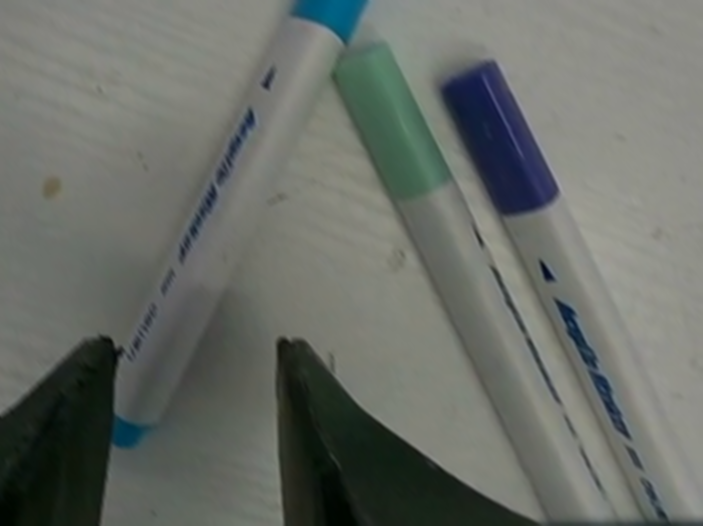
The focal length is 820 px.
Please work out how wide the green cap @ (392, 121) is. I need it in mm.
12 mm
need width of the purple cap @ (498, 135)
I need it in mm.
12 mm
